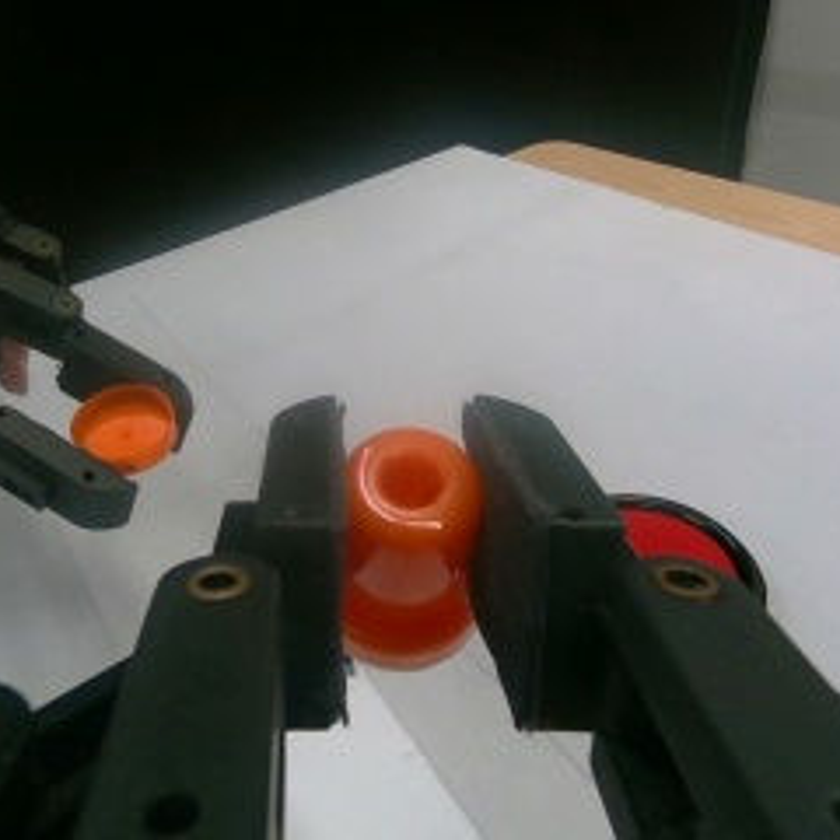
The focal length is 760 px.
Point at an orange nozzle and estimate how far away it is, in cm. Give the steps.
Location: (124, 432)
Endpoints: (106, 459), (149, 387)
Size in the image = sqrt((149 - 106)^2 + (459 - 387)^2) = 84 px
True size: about 2.3 cm
Depth = focal length * true size / size in the image = 760 * 2.3 / 84 = 20.8 cm
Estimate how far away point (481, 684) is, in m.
0.22
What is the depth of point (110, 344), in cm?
21.3
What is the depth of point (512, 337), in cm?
36.9
